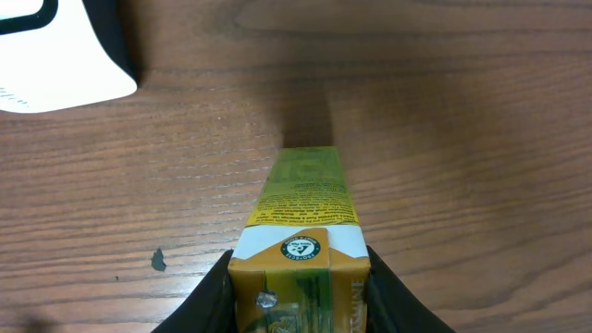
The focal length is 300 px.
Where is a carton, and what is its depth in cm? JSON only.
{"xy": [299, 267], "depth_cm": 6.8}
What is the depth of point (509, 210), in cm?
22.6
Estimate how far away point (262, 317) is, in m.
0.07
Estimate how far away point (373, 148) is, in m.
0.22
